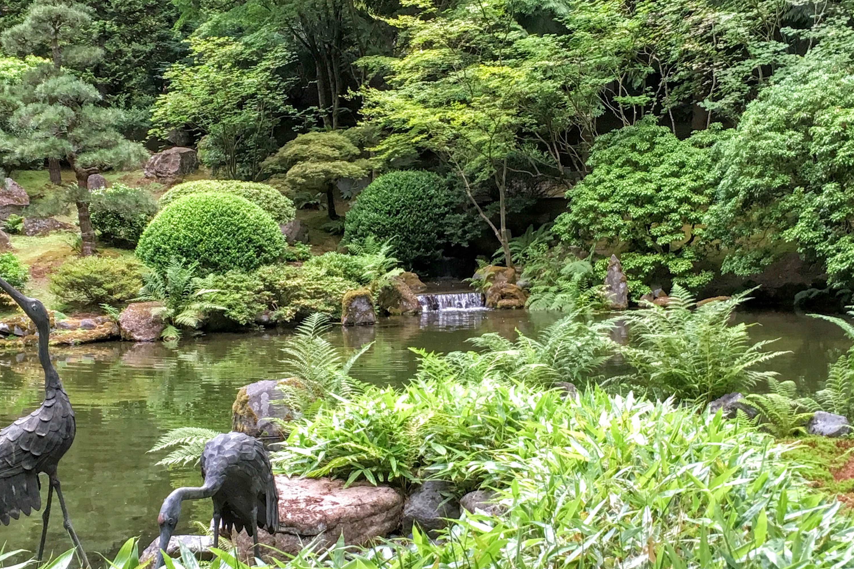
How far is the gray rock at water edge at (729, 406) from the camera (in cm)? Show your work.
Endpoints: (707, 410), (758, 411)
Real span: about 32.4 cm
Span in pixels = sqrt((758 - 707)^2 + (411 - 410)^2) = 51 px
Focal length: about 830 px
Depth = focal length * real span / span in pixels = 830 * 32.4 / 51 = 527.3 cm
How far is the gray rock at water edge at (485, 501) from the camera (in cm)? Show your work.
Endpoints: (459, 502), (506, 508)
Real span: about 21.0 cm
Span in pixels = sqrt((506 - 459)^2 + (508 - 502)^2) = 47 px
Depth = focal length * real span / span in pixels = 830 * 21.0 / 47 = 370.9 cm
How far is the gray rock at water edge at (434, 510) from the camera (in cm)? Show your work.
Endpoints: (403, 511), (460, 511)
Real span: about 28.4 cm
Span in pixels = 460 - 403 = 57 px
Depth = focal length * real span / span in pixels = 830 * 28.4 / 57 = 413.5 cm
